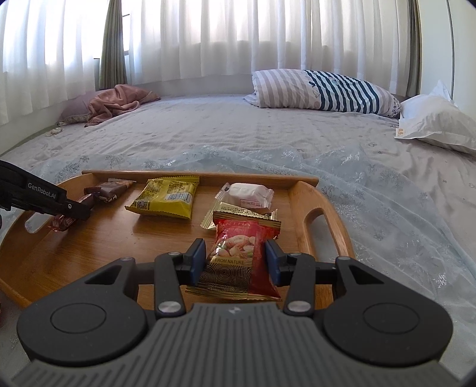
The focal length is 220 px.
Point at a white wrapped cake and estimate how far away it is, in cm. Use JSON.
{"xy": [247, 192], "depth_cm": 25.5}
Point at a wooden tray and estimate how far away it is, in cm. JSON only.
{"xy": [309, 190], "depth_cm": 25.3}
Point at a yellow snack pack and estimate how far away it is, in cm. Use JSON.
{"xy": [167, 196], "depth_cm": 25.4}
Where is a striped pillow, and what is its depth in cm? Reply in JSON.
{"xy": [327, 89], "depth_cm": 102.0}
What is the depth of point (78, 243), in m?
0.196
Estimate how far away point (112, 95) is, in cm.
111.8
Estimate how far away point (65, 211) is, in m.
0.165
